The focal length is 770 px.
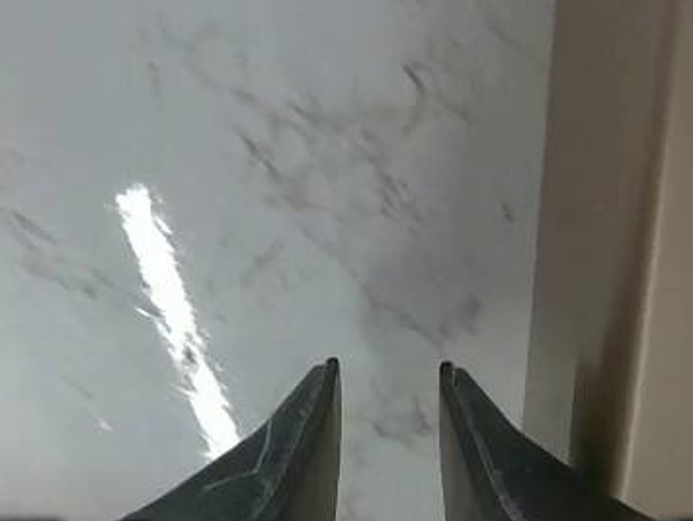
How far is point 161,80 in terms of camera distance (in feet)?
0.520

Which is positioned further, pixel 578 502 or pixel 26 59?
pixel 26 59

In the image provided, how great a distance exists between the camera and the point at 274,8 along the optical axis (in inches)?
6.00

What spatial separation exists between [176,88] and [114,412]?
0.077m

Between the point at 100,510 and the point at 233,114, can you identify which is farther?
the point at 100,510

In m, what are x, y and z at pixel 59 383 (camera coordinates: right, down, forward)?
(-0.067, 0.029, 0.181)

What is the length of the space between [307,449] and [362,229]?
7.1 cm

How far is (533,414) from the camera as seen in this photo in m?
0.173

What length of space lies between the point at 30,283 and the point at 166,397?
0.039 m

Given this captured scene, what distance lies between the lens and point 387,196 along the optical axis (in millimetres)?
161

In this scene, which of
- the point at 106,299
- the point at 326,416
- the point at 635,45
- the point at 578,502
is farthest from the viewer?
the point at 106,299

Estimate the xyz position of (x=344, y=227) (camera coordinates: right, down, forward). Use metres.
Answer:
(0.000, -0.007, 0.164)

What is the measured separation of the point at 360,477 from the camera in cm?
18.2

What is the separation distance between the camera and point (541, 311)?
166 millimetres

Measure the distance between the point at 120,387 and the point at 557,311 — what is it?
0.333ft

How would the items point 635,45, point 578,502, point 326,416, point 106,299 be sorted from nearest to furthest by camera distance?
point 578,502 < point 326,416 < point 635,45 < point 106,299

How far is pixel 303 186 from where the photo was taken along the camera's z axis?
162mm

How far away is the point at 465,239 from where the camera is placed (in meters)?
0.163

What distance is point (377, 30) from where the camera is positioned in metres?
0.152

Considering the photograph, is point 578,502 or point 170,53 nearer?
point 578,502

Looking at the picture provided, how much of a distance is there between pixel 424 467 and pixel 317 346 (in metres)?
0.040

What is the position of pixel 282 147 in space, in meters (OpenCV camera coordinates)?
(-0.013, -0.023, 0.160)
